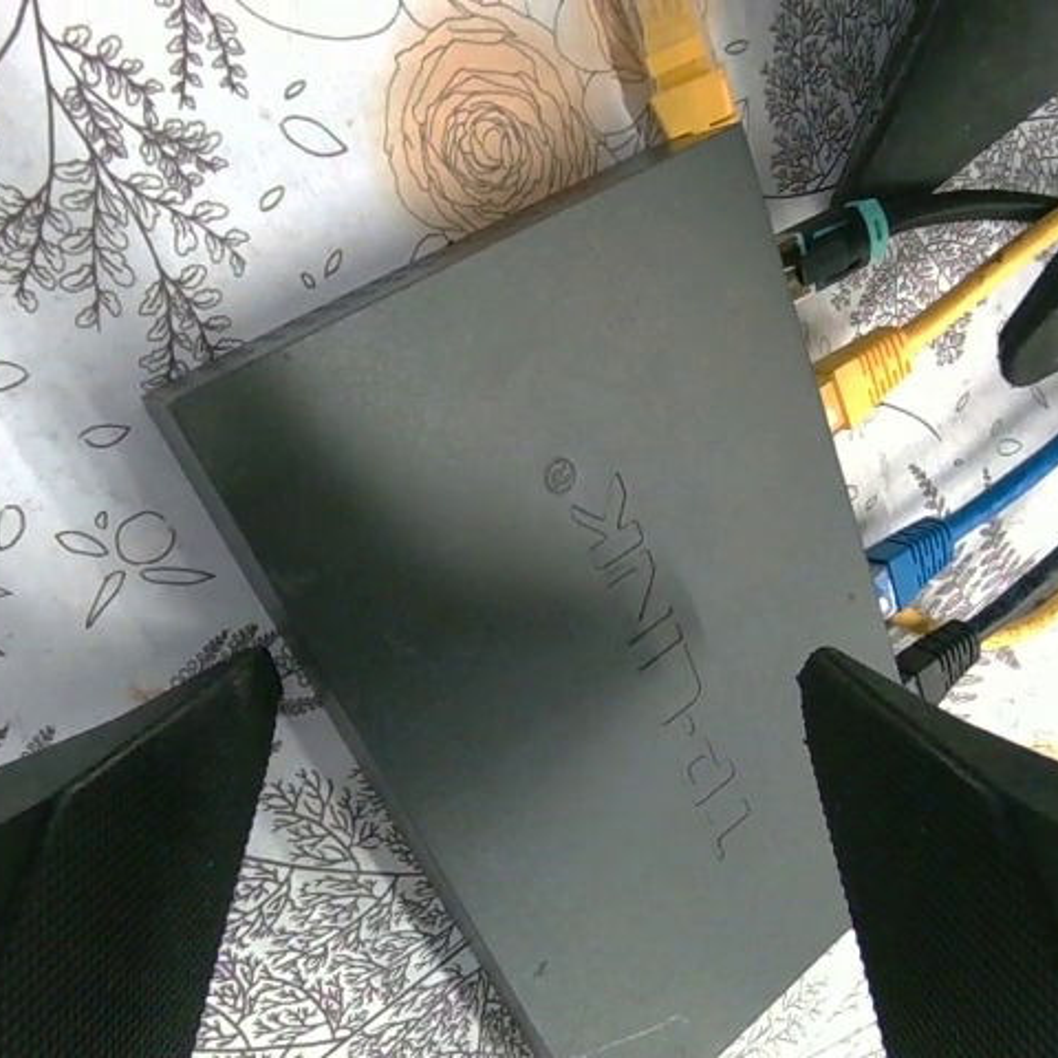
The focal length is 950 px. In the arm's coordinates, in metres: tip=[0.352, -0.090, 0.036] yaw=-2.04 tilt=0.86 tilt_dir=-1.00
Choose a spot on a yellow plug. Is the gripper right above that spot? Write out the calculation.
Yellow plug: pixel (691, 100)
Spot straight below the gripper: (541, 658)
Error right in the image: about 0.036 m
Error up in the image: about 0.091 m
Image right, in the arm's axes = (cos(yaw), sin(yaw)) = (cos(-2.04), sin(-2.04)) = (-0.452, -0.892)
Image up, in the arm's axes = (-sin(yaw), cos(yaw)) = (0.892, -0.452)
Move = error right * image right + error up * image up = 0.036 * (-0.452, -0.892) + 0.091 * (0.892, -0.452) = (0.065, -0.073) m
New position = tip + move = (0.352, -0.090) + (0.065, -0.073) = (0.417, -0.163) m
Distance to move = sqrt(0.065^2 + (-0.073)^2) = 0.098 m
Lined up (within 0.02 m)? 0.098 >= 0.02, so no
